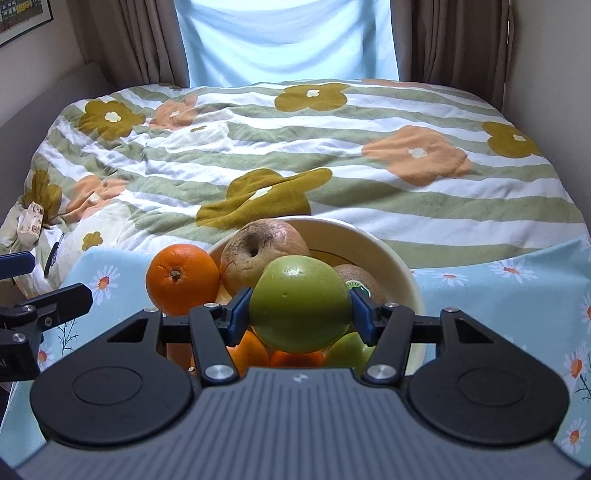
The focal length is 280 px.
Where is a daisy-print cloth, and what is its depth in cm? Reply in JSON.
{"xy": [497, 297], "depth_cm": 20.6}
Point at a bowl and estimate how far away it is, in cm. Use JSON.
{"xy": [335, 242], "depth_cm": 24.7}
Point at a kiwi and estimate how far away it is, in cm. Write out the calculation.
Position in the image: (349, 272)
Edges: (339, 265), (385, 297)
Size in the image = sqrt((385 - 339)^2 + (297 - 265)^2) = 56 px
Real size ≈ 4.3 cm
Depth = focal length * real size / size in the image = 280 * 4.3 / 56 = 21.5 cm
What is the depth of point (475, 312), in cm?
20.2
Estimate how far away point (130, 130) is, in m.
0.938
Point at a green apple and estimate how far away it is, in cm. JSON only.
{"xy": [300, 309], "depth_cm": 11.3}
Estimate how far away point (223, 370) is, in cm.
5.8
